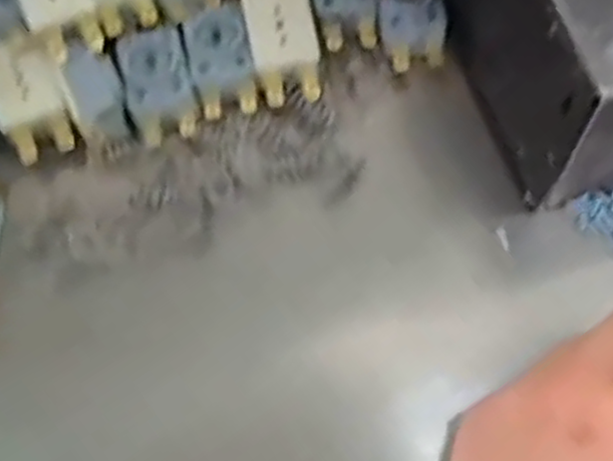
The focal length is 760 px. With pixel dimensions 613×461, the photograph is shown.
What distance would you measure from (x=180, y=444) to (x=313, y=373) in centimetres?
8.8

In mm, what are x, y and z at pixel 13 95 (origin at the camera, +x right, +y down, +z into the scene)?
(-116, -54, 306)

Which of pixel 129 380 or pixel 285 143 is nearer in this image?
pixel 285 143

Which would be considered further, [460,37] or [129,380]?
[129,380]

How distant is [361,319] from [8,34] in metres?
0.250

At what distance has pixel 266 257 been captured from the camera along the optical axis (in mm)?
452

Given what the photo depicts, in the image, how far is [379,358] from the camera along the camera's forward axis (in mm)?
453

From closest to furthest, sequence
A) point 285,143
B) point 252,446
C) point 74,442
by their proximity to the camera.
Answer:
point 285,143, point 74,442, point 252,446

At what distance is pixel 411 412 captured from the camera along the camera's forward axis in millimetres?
446

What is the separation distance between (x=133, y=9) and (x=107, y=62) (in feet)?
0.096

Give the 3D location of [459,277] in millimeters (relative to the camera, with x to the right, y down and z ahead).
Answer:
(92, 29, 453)

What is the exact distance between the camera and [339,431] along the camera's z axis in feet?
1.443

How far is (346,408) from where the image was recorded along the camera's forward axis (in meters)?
0.444

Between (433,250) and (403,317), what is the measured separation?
0.145 feet

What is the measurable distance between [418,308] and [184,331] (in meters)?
0.140

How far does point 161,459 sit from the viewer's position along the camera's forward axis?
39.6 cm

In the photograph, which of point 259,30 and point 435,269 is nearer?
point 259,30

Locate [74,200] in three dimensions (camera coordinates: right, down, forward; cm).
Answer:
(-9.3, -1.2, 30.5)

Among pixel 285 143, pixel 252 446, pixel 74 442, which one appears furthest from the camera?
pixel 252 446

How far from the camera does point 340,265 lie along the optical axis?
18.05 inches

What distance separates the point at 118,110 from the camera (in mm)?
298

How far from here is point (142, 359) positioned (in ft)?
1.361

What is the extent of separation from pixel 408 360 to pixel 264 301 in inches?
3.69
